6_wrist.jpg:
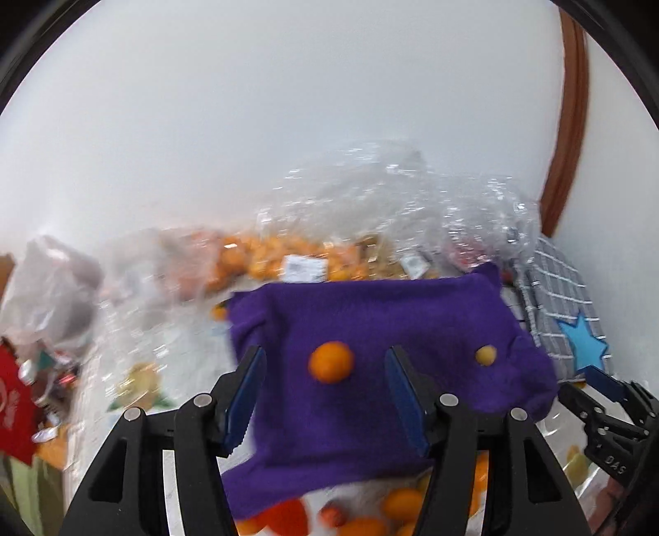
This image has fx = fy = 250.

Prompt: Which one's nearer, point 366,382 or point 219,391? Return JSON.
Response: {"result": "point 219,391"}

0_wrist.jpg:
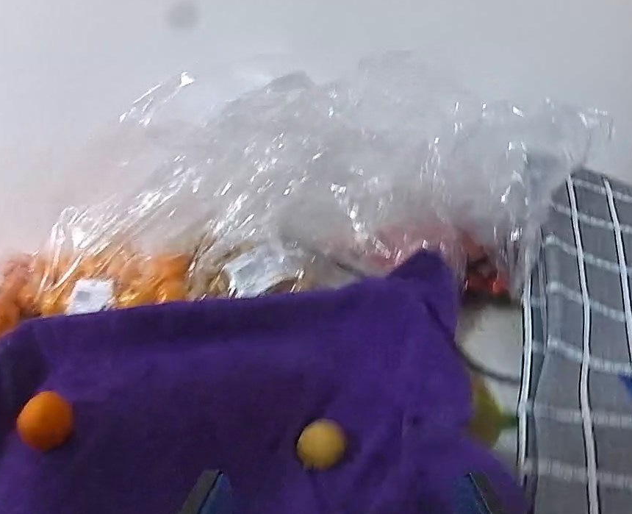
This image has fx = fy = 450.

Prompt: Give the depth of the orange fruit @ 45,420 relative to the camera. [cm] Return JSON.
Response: {"result_cm": 24.6}

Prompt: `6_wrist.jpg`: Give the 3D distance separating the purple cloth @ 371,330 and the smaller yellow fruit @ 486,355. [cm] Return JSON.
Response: {"result_cm": 14.9}

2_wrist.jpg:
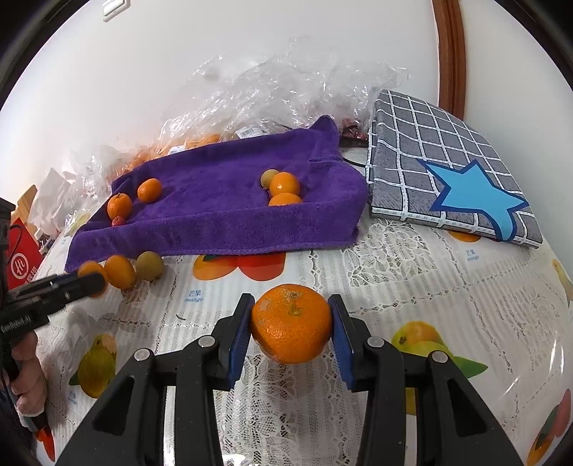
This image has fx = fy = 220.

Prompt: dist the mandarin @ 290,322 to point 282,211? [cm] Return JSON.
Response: {"result_cm": 9.7}

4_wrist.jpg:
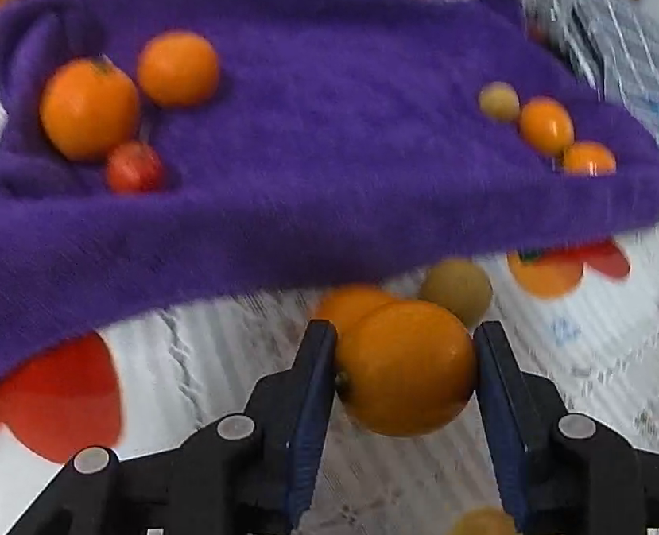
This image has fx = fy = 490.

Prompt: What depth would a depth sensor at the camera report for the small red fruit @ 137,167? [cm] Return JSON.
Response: {"result_cm": 16.7}

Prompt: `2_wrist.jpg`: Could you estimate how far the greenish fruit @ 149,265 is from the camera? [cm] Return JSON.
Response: {"result_cm": 16.9}

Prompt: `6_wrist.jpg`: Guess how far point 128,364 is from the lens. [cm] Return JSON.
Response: {"result_cm": 21.2}

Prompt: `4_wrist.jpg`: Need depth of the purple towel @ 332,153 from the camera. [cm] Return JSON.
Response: {"result_cm": 22.6}

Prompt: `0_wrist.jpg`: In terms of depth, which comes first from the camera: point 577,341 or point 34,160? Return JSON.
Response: {"result": "point 577,341"}

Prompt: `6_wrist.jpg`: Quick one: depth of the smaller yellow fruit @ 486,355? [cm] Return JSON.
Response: {"result_cm": 25.1}

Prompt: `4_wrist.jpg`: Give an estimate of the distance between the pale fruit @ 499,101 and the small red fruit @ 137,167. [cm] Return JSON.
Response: {"result_cm": 21.3}

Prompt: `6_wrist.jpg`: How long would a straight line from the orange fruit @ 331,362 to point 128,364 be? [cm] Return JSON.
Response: {"result_cm": 23.1}

